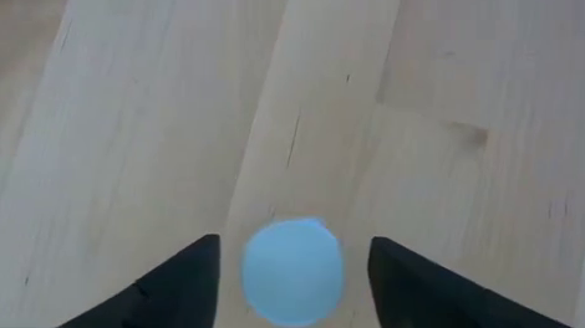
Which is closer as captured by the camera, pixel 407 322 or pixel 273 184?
pixel 407 322

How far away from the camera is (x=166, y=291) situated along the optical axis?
0.228ft

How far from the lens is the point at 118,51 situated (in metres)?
0.17

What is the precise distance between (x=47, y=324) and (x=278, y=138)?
0.388 ft

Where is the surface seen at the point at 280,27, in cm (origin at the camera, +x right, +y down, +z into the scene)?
(-0.6, -5.7, 17.4)

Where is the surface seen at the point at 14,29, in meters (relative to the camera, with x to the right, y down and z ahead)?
(-0.121, -0.059, 0.167)

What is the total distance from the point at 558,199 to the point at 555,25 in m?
0.07

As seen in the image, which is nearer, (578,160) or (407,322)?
(407,322)

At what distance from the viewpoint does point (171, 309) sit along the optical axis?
64mm

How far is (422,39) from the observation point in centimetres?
17.6

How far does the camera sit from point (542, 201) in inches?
6.57

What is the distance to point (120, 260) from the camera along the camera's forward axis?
154 millimetres

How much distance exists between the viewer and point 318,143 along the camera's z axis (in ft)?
0.55

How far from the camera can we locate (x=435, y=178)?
16.6cm

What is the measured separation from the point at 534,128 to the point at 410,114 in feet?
0.17

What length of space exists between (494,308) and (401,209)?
9.6 cm
